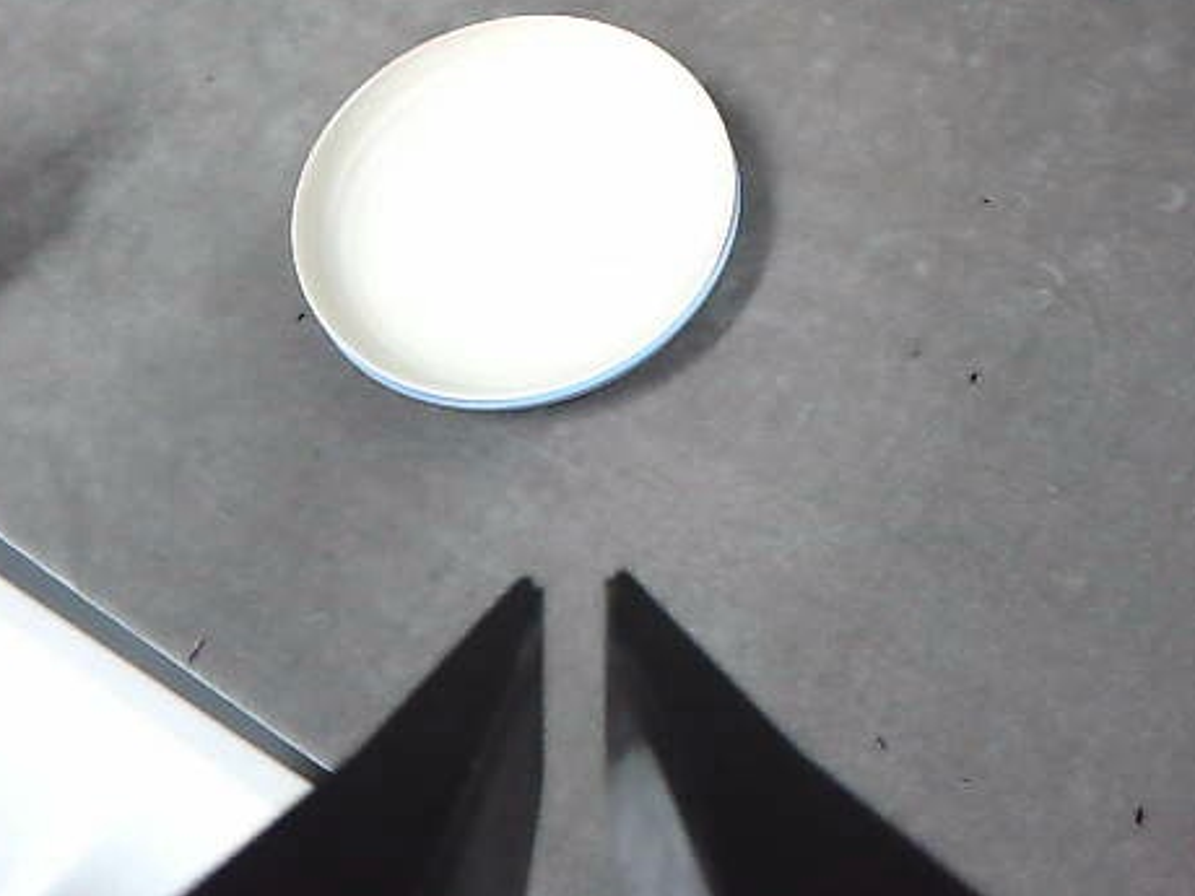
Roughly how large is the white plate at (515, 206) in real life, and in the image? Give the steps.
Actual span ≈ 20.1 cm
Edge pixels: (304, 292), (725, 134)
Apparent span = sqrt((725 - 304)^2 + (292 - 134)^2) = 450 px
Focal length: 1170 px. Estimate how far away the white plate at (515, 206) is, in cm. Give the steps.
Depth = focal length * actual span / apparent span = 1170 * 20.1 / 450 = 52.3 cm
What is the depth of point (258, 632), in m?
0.47
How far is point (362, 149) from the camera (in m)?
0.58
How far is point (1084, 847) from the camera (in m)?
0.38
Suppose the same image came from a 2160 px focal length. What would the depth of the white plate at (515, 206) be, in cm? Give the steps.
Depth = focal length * actual span / apparent span = 2160 * 20.1 / 450 = 96.5 cm
